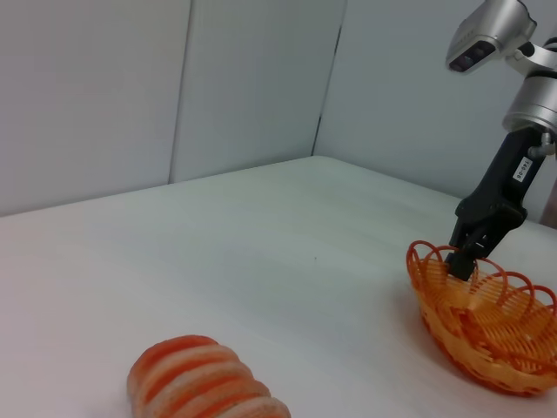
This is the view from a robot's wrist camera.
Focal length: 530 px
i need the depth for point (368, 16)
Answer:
87.4 cm
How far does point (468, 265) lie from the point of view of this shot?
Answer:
45.1 cm
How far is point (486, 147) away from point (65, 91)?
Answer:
61.6 cm
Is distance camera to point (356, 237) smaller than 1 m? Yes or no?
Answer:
Yes
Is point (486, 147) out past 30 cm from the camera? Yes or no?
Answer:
Yes
